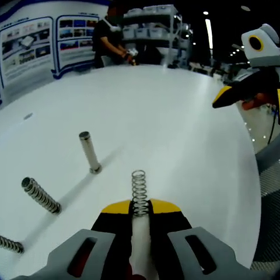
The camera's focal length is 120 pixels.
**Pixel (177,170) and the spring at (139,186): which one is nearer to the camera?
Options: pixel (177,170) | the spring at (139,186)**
the spring at (139,186)

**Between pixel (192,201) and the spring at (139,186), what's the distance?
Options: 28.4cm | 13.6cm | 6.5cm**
6.5cm

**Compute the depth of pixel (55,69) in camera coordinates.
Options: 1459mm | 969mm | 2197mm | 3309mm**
1459mm

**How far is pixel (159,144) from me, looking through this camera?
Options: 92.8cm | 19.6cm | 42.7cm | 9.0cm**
19.6cm

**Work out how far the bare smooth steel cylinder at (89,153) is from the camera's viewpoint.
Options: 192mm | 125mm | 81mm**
125mm

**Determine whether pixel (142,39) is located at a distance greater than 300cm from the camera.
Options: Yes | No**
No

